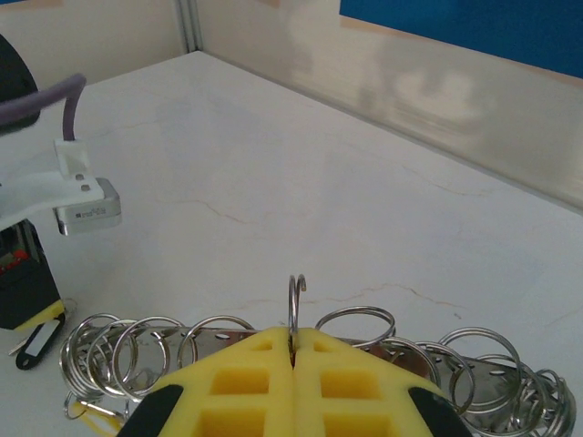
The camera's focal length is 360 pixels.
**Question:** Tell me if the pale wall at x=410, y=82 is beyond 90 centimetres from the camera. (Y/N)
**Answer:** N.

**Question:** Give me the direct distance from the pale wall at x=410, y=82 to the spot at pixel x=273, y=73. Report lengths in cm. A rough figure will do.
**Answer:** 28 centimetres.

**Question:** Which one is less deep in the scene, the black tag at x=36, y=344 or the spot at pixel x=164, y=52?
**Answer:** The black tag at x=36, y=344.

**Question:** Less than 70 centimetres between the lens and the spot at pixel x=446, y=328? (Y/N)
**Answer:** Y.

